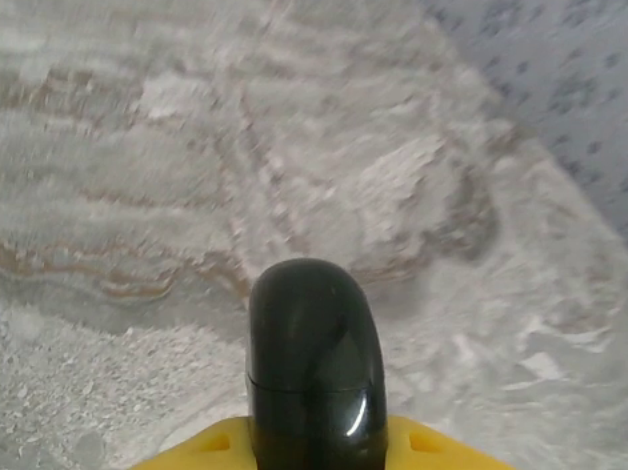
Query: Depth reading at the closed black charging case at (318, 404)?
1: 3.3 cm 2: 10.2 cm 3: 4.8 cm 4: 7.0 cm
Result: 4
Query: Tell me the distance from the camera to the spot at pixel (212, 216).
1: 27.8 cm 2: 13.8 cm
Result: 1
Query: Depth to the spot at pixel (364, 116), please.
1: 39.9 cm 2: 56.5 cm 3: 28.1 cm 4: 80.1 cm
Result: 1
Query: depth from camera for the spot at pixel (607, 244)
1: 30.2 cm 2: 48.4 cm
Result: 2
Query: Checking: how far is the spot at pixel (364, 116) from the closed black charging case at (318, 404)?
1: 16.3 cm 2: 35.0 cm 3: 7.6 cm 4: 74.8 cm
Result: 2
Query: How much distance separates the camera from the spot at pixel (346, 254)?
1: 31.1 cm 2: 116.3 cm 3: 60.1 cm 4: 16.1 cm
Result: 1
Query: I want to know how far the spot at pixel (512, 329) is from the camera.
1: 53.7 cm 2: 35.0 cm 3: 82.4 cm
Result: 2
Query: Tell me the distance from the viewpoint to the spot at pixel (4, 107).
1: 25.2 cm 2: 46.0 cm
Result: 1
